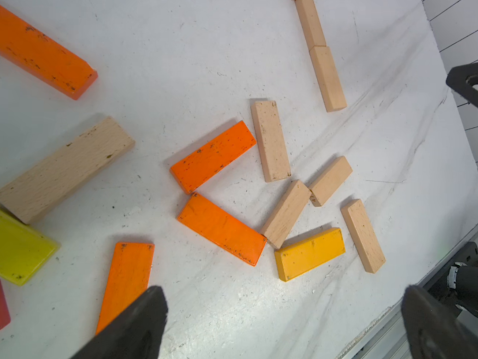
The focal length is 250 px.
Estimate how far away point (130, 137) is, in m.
0.227
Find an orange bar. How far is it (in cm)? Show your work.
Pixel: (213, 156)
Opposite edges: (178, 181), (250, 133)
Size in pixels = sqrt((250 - 178)**2 + (181 - 133)**2) = 87 px
True size ~ 8.9 cm
Distance from the camera = focal length * true size / size in pixels = 250 * 8.9 / 87 = 25.6 cm
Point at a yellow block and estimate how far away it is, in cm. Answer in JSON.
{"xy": [311, 252], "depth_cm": 28.3}
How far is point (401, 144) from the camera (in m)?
0.432
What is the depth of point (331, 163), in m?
0.343
